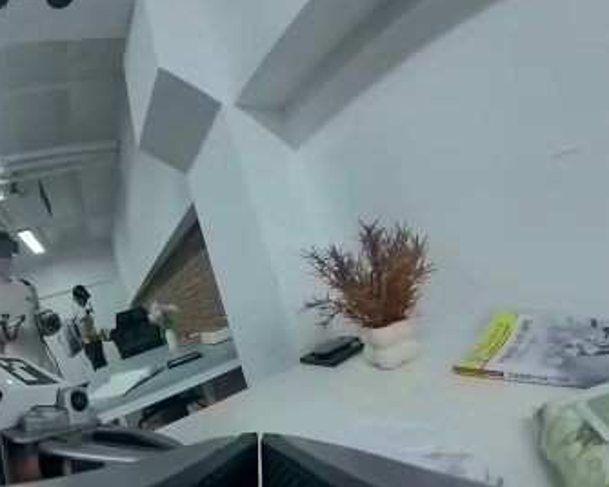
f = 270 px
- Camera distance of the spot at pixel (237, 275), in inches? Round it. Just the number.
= 33
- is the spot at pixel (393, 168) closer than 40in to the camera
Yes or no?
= yes
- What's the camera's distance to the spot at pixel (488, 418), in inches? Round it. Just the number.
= 10
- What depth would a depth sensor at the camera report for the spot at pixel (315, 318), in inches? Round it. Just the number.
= 28
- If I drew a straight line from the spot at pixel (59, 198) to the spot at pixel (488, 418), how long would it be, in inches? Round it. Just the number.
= 189
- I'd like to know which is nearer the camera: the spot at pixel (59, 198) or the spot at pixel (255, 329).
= spot at pixel (255, 329)
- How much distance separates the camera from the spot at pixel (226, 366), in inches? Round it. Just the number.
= 38
